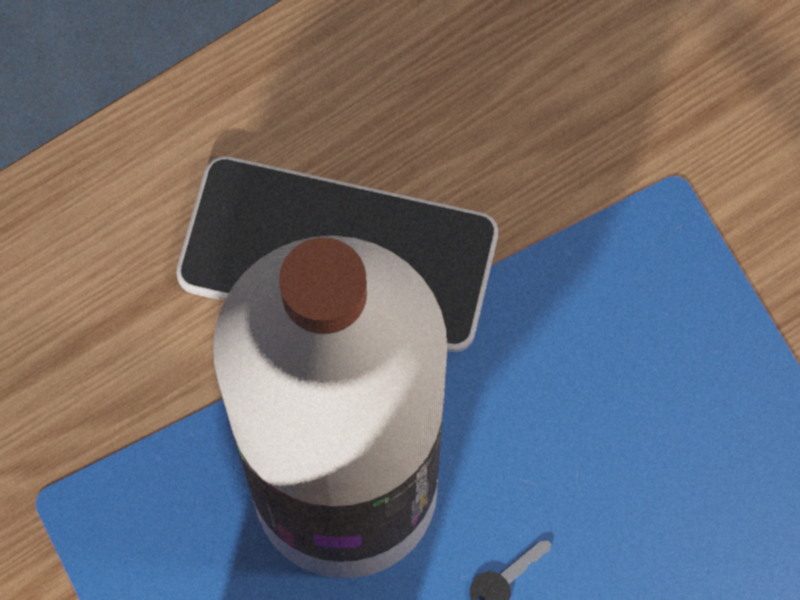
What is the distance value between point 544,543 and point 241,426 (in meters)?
0.253

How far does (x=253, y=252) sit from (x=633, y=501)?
0.222 metres

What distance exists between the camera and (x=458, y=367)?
1.047 metres

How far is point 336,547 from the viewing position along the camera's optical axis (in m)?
0.946

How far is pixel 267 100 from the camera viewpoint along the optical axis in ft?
3.584

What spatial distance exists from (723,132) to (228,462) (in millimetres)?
301

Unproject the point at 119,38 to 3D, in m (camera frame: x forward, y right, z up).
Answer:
(2.021, -0.264, 0.247)

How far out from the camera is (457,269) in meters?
1.054

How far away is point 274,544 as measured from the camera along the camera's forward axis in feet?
3.329

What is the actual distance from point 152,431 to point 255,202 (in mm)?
125

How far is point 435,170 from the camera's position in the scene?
108.0cm

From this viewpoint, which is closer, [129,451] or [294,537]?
[294,537]

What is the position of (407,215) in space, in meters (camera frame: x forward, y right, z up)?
(1.063, 0.004, 0.042)

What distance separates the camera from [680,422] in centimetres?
103.8

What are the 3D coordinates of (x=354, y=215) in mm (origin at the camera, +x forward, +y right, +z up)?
(1063, -23, 42)

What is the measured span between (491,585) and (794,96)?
0.977ft

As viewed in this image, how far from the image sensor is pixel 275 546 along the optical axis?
1.018 meters

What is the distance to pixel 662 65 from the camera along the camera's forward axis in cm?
109.8

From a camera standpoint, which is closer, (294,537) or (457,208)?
(294,537)

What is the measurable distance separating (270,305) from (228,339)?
3.7 cm
